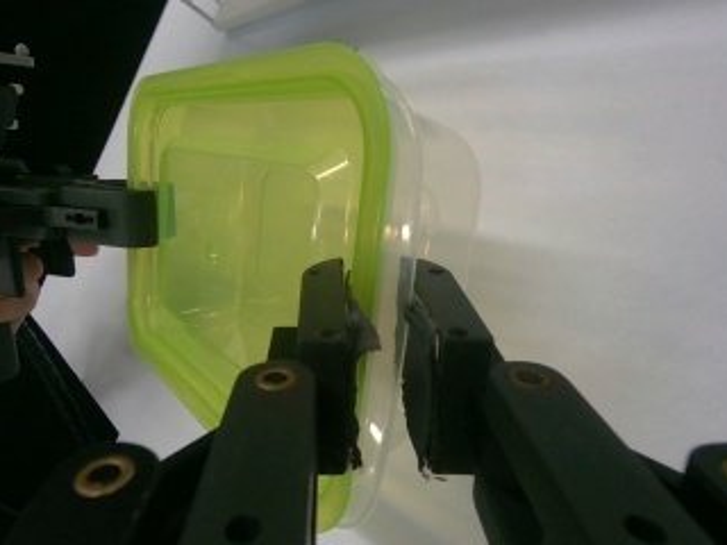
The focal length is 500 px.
The camera is separated from the spot at pixel (135, 210) by 19.9 cm.
The spot at pixel (528, 269) is at a depth of 16.9 cm.
The camera depth at the spot at pixel (450, 350) is 7.3 cm.
Measured from the camera, the spot at pixel (496, 475) is 6.8 cm away.
From where the picture was taken, the spot at pixel (587, 273) is about 15.6 cm away.
Between the spot at pixel (721, 405) and the spot at pixel (332, 400), the more distant from the lens is the spot at pixel (721, 405).
